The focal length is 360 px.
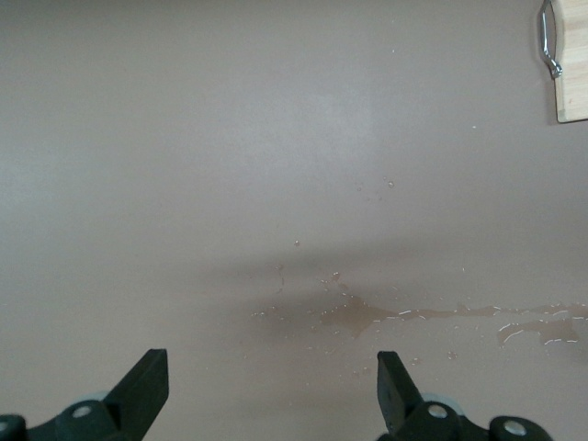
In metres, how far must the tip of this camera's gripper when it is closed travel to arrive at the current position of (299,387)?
0.422

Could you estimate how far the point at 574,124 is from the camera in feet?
1.581

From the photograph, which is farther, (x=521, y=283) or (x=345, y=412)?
(x=345, y=412)

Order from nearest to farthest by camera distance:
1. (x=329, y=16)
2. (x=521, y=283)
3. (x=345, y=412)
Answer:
(x=329, y=16), (x=521, y=283), (x=345, y=412)

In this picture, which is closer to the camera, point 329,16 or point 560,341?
point 329,16

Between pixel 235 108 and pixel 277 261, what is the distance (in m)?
0.224

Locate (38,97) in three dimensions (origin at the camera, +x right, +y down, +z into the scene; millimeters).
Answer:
(-372, -182, 507)

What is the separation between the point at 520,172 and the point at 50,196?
2.225 ft

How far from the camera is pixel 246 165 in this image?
507mm

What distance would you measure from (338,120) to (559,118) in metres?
0.299

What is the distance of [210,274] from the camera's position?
1.731 ft

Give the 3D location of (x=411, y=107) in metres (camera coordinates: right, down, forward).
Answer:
(0.157, -0.162, 0.488)

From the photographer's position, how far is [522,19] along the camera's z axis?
0.470 m

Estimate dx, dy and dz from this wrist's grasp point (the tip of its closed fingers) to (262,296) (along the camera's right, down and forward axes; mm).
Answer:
(-41, 44, 364)

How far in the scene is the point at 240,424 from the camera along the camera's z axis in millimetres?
554

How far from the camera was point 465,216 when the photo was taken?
50.3cm

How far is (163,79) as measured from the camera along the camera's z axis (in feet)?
1.631

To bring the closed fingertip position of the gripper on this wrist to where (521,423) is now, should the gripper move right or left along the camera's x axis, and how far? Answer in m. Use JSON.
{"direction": "right", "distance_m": 0.071}

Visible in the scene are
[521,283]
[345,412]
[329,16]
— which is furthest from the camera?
[345,412]

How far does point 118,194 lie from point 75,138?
0.100m

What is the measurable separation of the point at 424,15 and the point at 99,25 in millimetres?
446

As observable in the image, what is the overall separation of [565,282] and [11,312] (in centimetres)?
83.2

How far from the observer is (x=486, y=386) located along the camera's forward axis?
53.0 cm

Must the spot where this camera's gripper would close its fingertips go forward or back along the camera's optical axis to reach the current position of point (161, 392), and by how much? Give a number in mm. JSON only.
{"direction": "back", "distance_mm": 21}

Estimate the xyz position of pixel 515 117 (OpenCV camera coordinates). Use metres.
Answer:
(0.300, -0.147, 0.484)

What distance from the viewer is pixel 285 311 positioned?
530 mm

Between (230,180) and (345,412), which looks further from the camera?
(345,412)
